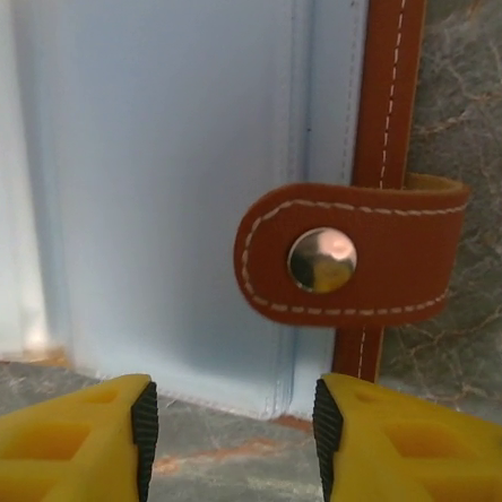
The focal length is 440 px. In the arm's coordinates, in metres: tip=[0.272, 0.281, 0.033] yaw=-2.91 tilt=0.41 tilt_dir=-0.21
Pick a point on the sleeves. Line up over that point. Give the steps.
Sleeves: at (173, 163)
Spot straight below the gripper: (247, 373)
Offset right in the image ≈ -0.017 m
Offset up in the image ≈ 0.047 m
Image right, in the arm's axes = (cos(yaw), sin(yaw)) = (cos(-2.91), sin(-2.91)) = (-0.973, -0.230)
Image up, in the arm's axes = (-sin(yaw), cos(yaw)) = (0.230, -0.973)
Move = offset right * image right + offset up * image up = -0.017 * (-0.973, -0.230) + 0.047 * (0.230, -0.973) = (0.027, -0.042) m
Target = tip + move = (0.272, 0.281) + (0.027, -0.042) = (0.299, 0.239) m
Distance to move = sqrt(0.027^2 + (-0.042)^2) = 0.050 m
Lined up to begin with (within 0.02 m)? 0.050 >= 0.02, so no
